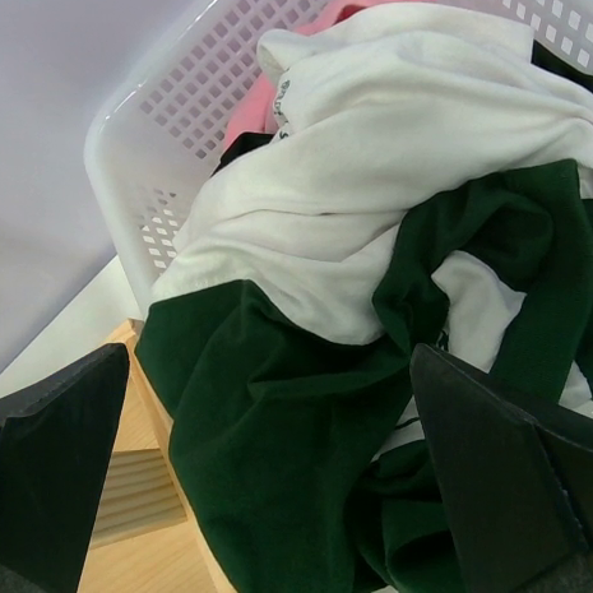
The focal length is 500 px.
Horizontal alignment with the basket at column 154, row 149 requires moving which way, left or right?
left
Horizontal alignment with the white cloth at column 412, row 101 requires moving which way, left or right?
right
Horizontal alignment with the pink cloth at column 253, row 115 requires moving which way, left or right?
left
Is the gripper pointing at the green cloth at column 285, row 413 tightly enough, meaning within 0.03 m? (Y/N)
N
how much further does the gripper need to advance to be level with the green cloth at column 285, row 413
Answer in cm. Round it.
1 cm
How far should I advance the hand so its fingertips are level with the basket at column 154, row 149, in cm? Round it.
23 cm
